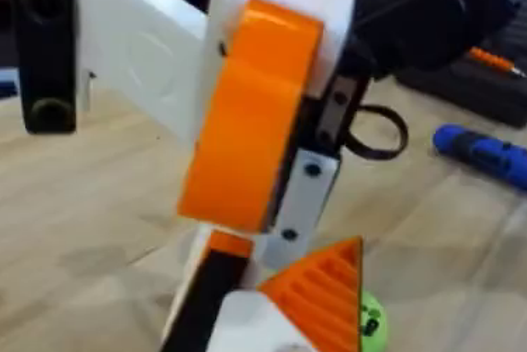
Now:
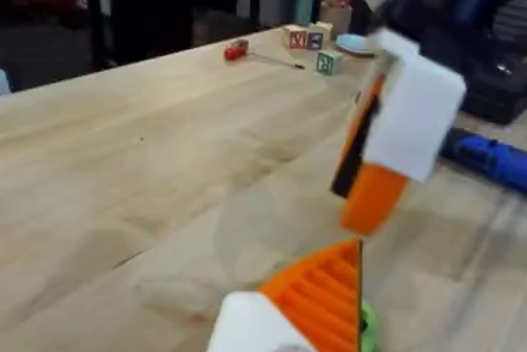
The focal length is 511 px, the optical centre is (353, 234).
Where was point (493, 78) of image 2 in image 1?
[508, 81]
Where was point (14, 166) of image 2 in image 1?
[33, 163]
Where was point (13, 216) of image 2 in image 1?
[31, 212]
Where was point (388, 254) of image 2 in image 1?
[400, 254]
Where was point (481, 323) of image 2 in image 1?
[492, 324]
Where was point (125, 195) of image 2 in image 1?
[141, 192]
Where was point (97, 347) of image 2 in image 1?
[111, 341]
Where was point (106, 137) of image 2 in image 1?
[122, 136]
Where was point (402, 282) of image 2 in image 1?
[413, 282]
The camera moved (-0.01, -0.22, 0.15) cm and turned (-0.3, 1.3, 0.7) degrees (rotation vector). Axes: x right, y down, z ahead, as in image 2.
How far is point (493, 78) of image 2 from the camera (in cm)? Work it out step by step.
In image 1: (508, 81)
Lens distortion: small
With the camera's turn undone = (508, 81) rotated by (0.3, -1.3, -0.7) degrees = (494, 77)
Disparity in x = 494 − 493 = 1 px, too small to triangulate
Depth by eye ≈ 77.5 cm
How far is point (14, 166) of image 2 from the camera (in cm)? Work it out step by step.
In image 1: (33, 163)
Lens distortion: small
With the camera's turn undone = (33, 163) rotated by (0.3, -1.3, -0.7) degrees = (16, 163)
Disparity in y = 163 − 166 = -3 px, too small to triangulate
Depth by eye ≈ 47.3 cm
